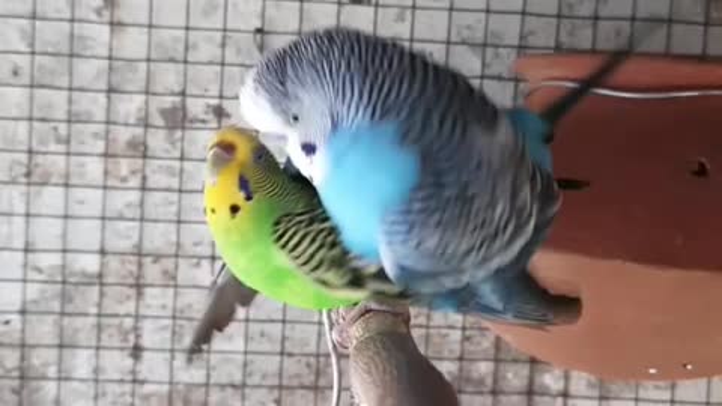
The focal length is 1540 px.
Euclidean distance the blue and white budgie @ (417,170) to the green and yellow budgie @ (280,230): 0.088 m
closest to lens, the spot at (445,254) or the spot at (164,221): the spot at (445,254)
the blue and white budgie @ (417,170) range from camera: 0.483 m
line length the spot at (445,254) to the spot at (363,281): 0.042 m
